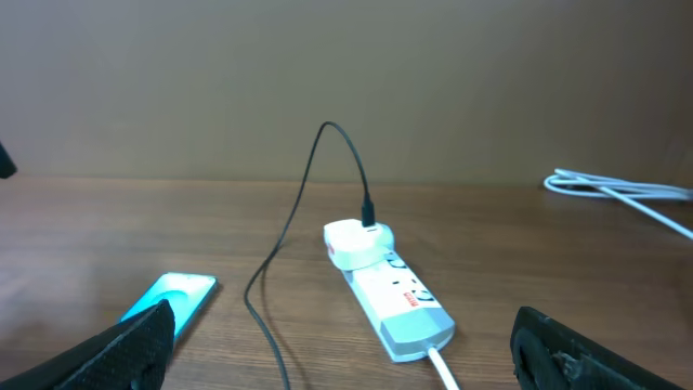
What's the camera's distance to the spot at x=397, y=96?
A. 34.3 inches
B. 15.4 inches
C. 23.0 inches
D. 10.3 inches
C.
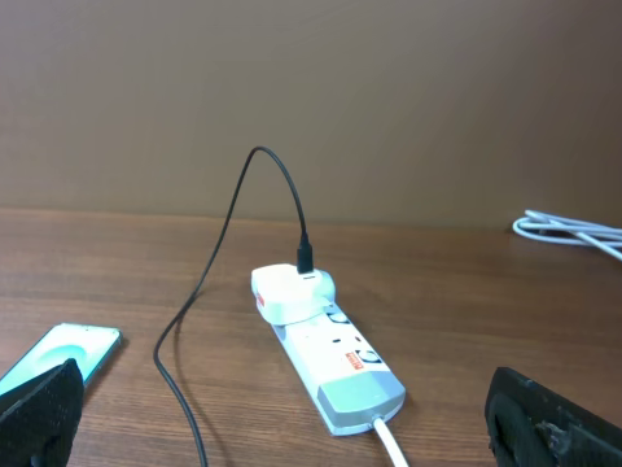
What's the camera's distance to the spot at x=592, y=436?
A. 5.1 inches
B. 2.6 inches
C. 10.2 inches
B.
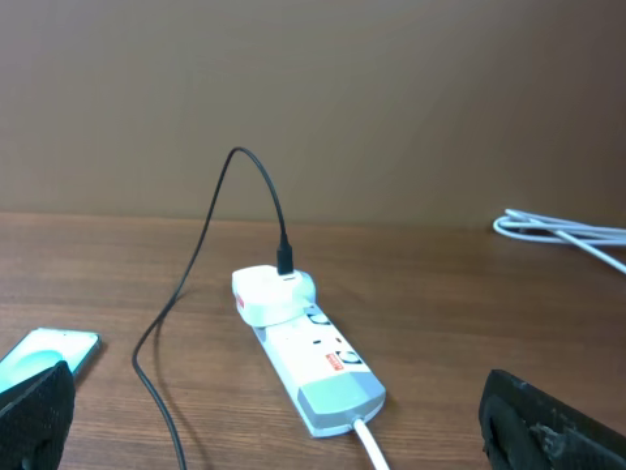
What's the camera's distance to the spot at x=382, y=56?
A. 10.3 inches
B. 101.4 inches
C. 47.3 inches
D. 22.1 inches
D.
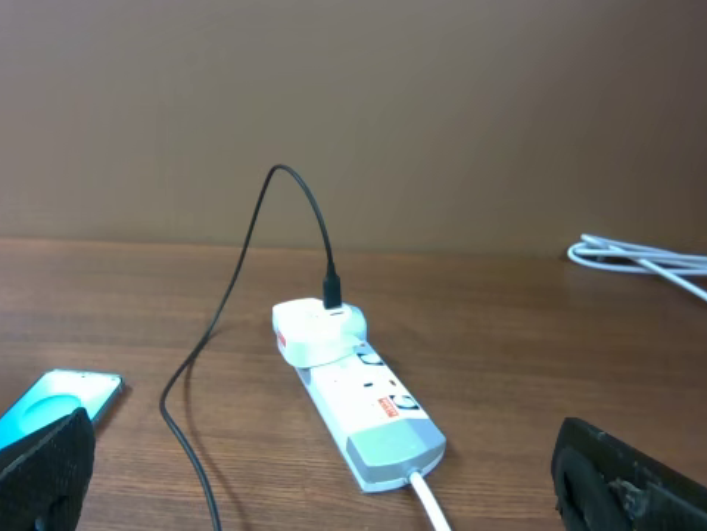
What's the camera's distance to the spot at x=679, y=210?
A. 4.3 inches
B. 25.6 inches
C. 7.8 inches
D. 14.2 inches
B.
